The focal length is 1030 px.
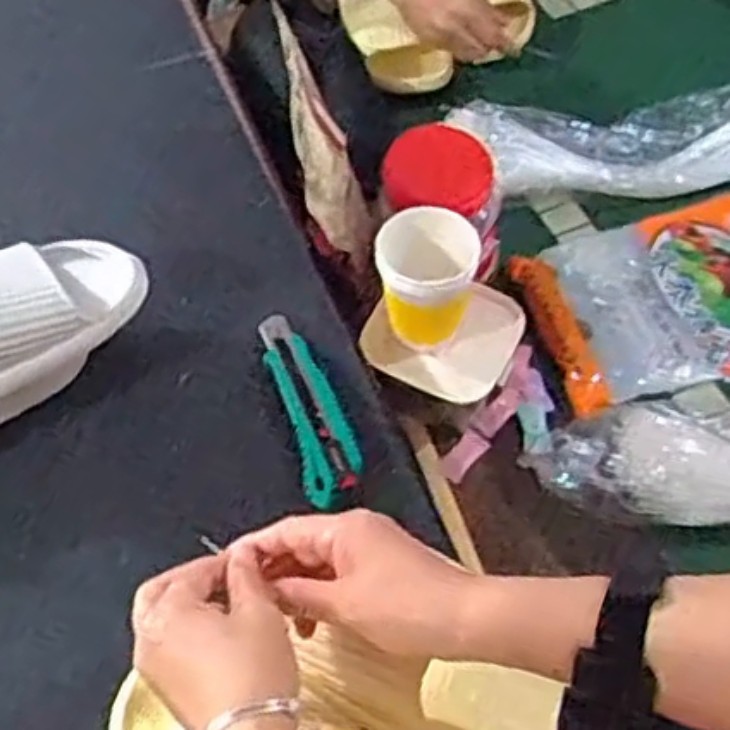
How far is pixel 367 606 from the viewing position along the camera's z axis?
500 millimetres

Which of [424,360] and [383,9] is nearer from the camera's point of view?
[424,360]

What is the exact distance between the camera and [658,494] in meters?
0.731

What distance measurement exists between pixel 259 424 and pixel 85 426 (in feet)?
0.375

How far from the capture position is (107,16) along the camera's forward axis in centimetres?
94.1

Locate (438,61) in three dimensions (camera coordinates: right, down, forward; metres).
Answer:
(0.073, -0.302, 1.012)

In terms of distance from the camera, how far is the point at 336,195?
726 millimetres

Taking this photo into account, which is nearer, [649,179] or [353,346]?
[353,346]

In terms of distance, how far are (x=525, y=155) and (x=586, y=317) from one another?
173 mm

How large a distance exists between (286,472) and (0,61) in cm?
50.1

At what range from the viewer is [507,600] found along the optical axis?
19.06 inches

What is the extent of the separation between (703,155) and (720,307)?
176mm

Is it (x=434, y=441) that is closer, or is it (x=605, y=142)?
(x=434, y=441)

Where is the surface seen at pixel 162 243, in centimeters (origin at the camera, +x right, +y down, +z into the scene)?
(-15.7, -9.5, 80.7)

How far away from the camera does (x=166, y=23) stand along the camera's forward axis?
3.098 ft

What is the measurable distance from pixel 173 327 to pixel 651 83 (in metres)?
0.587

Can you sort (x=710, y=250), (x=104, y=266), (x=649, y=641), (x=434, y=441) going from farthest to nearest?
1. (x=710, y=250)
2. (x=434, y=441)
3. (x=104, y=266)
4. (x=649, y=641)

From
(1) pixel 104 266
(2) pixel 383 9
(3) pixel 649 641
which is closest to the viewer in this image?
(3) pixel 649 641

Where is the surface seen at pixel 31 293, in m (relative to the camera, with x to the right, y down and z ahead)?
(-0.213, -0.046, 0.668)

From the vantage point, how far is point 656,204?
928 mm

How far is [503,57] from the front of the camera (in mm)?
1004

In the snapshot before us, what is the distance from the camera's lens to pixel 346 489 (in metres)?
0.673

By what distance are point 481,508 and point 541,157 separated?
344 millimetres
